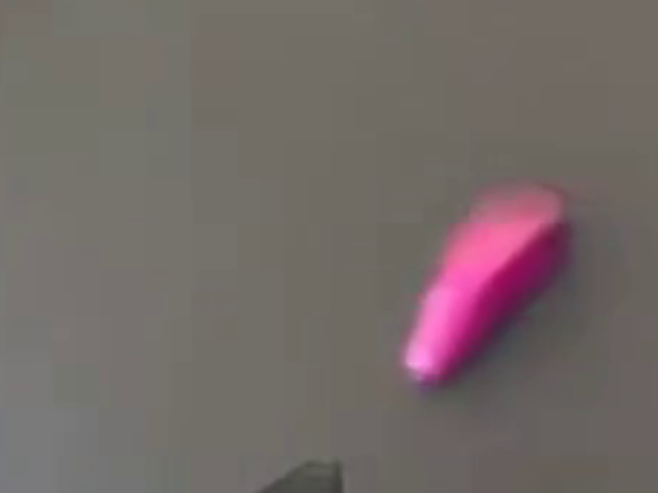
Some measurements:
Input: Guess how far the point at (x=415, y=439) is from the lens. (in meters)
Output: 0.236
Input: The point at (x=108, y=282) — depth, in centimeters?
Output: 28.4
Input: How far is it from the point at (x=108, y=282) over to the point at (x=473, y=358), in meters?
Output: 0.109
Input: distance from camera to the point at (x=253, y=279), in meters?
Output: 0.270
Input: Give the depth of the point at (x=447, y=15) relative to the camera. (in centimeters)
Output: 28.8
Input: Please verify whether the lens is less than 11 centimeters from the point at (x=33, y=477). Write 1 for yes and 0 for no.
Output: 0
